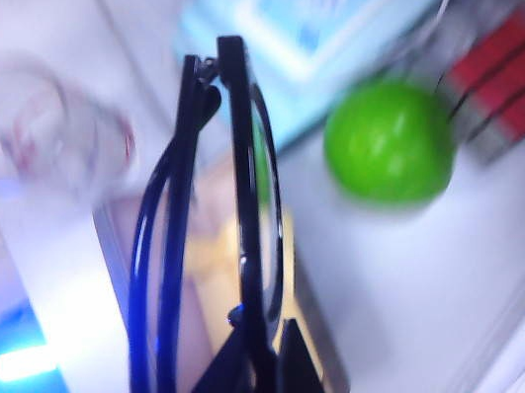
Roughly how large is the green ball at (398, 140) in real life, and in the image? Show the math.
Real size ≈ 7.2 cm
Edge pixels: (324, 140), (452, 140)
Size in pixels = 452 − 324 = 128 px
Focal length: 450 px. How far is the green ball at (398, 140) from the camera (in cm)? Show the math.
Depth = focal length × real size ÷ size in pixels = 450 × 7.2 ÷ 128 = 25.3 cm
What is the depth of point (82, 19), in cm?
37.2
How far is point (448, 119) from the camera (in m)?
0.26
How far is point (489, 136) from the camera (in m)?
0.27
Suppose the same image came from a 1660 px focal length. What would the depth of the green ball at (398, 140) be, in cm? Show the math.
Depth = focal length × real size ÷ size in pixels = 1660 × 7.2 ÷ 128 = 93.4 cm
